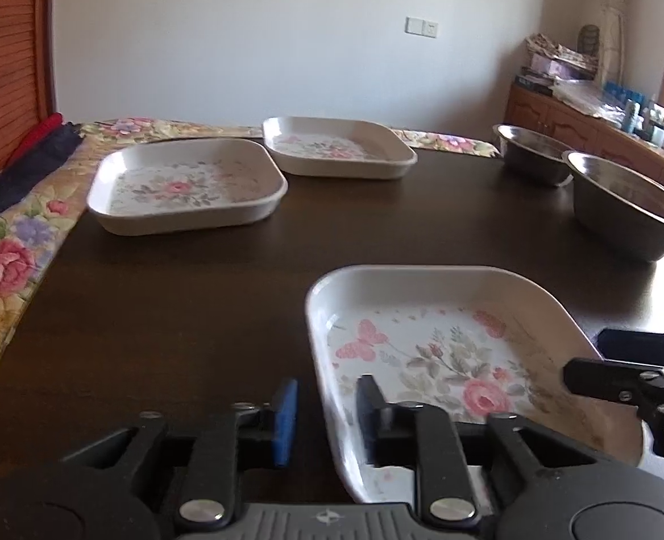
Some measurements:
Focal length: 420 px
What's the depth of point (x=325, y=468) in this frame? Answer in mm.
143
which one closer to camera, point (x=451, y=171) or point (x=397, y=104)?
point (x=451, y=171)
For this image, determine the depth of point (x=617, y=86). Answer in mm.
1572
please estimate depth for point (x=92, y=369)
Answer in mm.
168
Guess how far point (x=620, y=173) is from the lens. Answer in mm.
390
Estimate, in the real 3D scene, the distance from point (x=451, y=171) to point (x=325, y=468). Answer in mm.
369
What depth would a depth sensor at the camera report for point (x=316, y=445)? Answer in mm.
151
